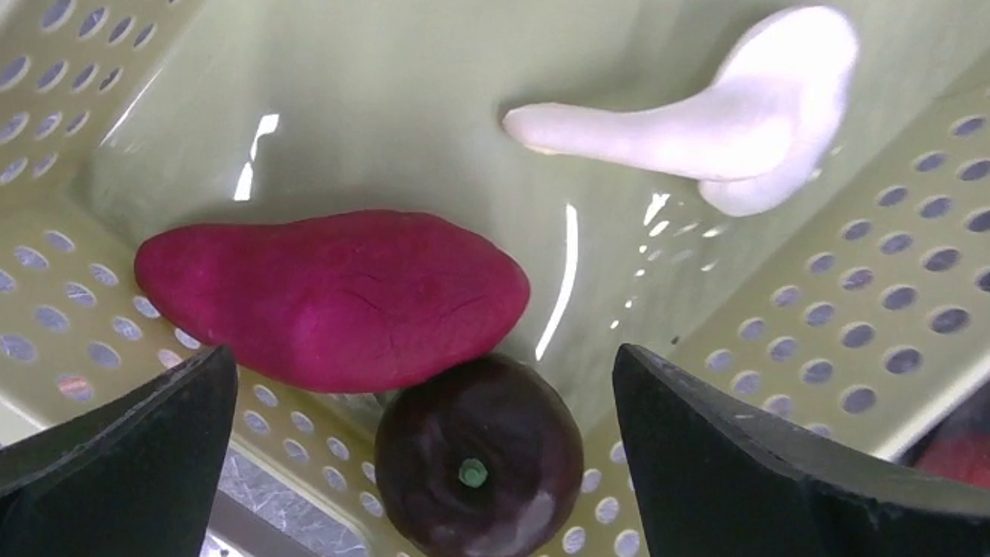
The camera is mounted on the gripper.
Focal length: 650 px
- Is the basket seen at (247, 70) less than 5 centimeters away from the gripper tips or not?
- no
- How far forward is the white mushroom seen at (739, 137), measured from the fingertips along where the gripper points?
- roughly 6.2 centimeters
- Is the white mushroom seen at (739, 137) to your left, gripper-wise?
- no
